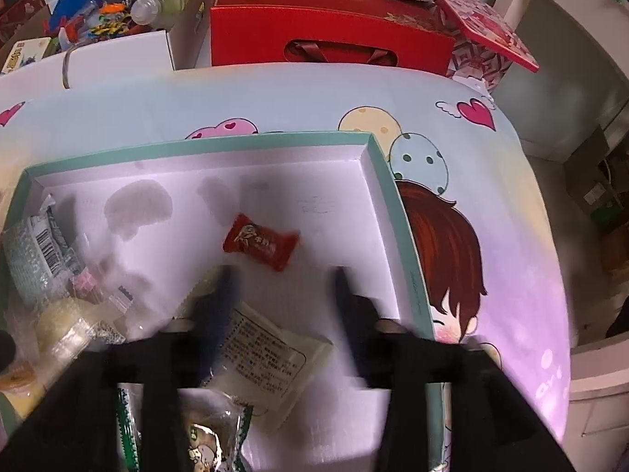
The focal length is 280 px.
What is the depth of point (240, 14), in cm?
27.1
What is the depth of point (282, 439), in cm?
12.0
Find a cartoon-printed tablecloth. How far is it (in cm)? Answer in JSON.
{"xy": [322, 95], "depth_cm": 25.3}
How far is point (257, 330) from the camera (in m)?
0.14
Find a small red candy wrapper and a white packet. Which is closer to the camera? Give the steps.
Small red candy wrapper: at (260, 242), depth ≈ 16.8 cm
White packet: at (271, 357), depth ≈ 13.0 cm
Comparison: 13.0 < 16.8
Closer: white packet
